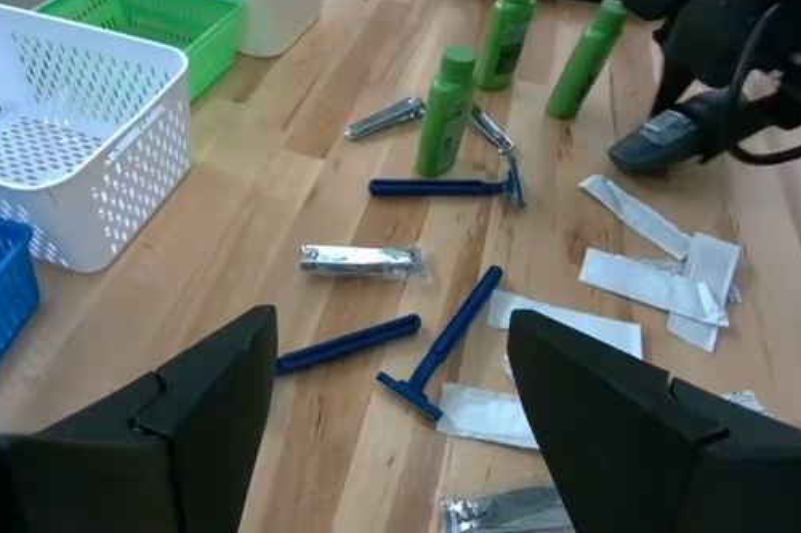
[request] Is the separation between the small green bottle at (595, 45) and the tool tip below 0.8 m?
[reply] Yes
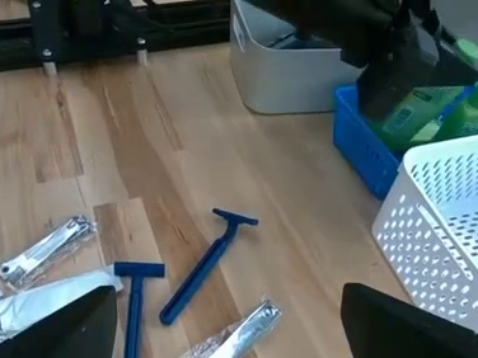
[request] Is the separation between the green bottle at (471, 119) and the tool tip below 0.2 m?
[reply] No
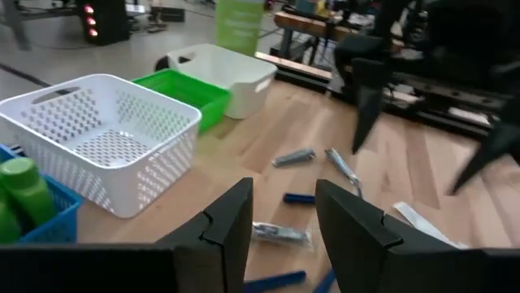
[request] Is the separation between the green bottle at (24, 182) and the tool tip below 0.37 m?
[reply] Yes
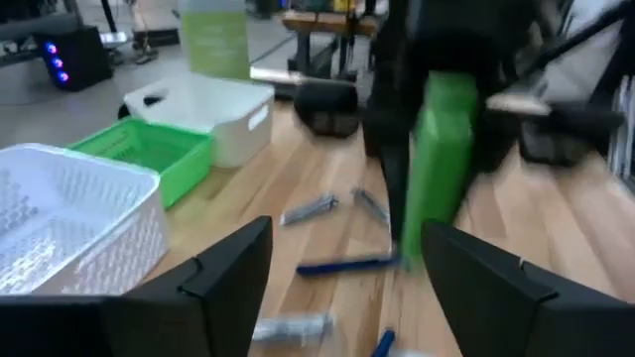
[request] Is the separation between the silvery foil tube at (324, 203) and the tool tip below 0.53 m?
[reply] Yes
